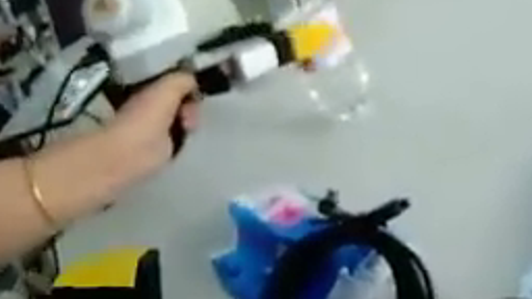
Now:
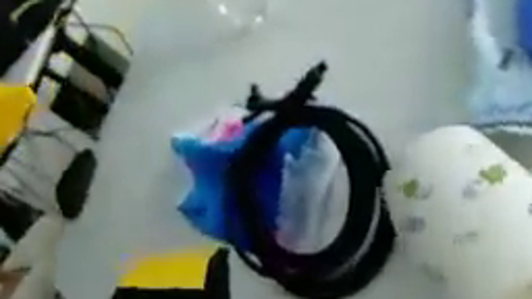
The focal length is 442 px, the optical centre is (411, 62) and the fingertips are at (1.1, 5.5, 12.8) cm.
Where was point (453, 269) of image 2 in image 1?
out of view
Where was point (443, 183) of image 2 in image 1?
out of view
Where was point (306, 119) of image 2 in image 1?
[370, 241]
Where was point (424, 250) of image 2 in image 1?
out of view
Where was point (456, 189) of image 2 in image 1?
out of view
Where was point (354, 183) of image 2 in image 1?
out of view
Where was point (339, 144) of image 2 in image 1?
[397, 275]
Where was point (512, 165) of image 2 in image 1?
out of view
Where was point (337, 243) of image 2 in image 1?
out of view
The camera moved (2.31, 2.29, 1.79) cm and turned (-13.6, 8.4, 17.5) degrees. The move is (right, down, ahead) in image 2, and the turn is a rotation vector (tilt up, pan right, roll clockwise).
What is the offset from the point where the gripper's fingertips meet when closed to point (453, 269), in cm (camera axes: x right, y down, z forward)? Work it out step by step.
Match in image 1: out of view, so can't triangulate
Depth ≈ 12.3 cm
Right of the camera ≈ 1.3 cm
Down from the camera ≈ 6.3 cm
Offset = (right, down, depth) − fingertips = (1.3, 6.3, 12.3) − (1.1, 5.5, 12.8) = (0.2, 0.8, -0.5) cm
Would closing now pinch that exact spot? yes
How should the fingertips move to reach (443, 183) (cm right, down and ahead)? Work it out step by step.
Match in image 1: out of view, so can't triangulate
Depth ≈ 14.6 cm
Right of the camera = (x − centre x) × depth ÷ focal length = (443 − 411) × 14.6 ÷ 442 = 1.1 cm
Down from the camera = (y − centre y) × depth ÷ focal length = (183 − 62) × 14.6 ÷ 442 = 4.0 cm
Offset = (right, down, depth) − fingertips = (1.1, 4.0, 14.6) − (1.1, 5.5, 12.8) = (0.0, -1.5, 1.8) cm
Would closing now pinch that exact spot? no
